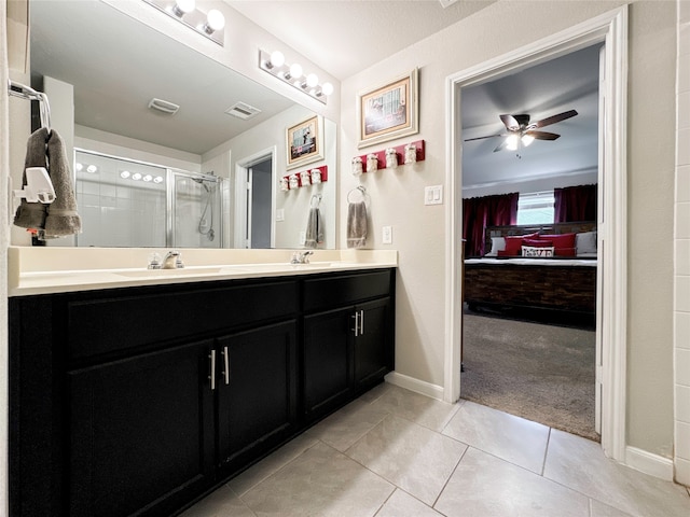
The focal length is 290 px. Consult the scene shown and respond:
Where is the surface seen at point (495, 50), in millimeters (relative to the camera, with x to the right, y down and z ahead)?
(825, -1144, 1610)

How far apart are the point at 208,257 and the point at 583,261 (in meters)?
4.40

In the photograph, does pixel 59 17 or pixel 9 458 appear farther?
pixel 59 17

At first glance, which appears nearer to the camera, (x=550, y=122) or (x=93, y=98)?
(x=93, y=98)

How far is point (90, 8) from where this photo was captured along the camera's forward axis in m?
1.23

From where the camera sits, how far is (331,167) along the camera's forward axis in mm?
2256

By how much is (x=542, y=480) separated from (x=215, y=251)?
5.99ft

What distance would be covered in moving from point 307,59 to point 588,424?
110 inches

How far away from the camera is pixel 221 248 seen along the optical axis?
167cm

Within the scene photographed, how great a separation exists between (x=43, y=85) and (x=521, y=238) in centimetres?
637

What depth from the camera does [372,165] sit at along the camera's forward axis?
2.06m

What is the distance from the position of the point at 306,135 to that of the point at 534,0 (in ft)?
4.77

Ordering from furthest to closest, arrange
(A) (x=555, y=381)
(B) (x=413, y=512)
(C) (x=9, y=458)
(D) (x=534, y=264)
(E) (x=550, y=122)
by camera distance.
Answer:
(D) (x=534, y=264), (E) (x=550, y=122), (A) (x=555, y=381), (B) (x=413, y=512), (C) (x=9, y=458)

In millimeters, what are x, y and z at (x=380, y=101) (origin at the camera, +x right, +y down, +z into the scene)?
(246, -1102, 2062)

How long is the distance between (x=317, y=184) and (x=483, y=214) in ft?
18.5

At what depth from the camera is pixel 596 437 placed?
1.42 m

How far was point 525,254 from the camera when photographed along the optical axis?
531 cm

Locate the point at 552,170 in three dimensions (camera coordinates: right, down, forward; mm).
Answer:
(3995, -1691, 5652)

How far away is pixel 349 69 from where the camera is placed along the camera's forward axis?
2.18m

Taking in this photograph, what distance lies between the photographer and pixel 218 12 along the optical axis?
1.50 m

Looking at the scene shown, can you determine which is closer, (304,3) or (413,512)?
(413,512)

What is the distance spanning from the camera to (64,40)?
1188 mm

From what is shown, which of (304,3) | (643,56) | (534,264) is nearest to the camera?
(643,56)
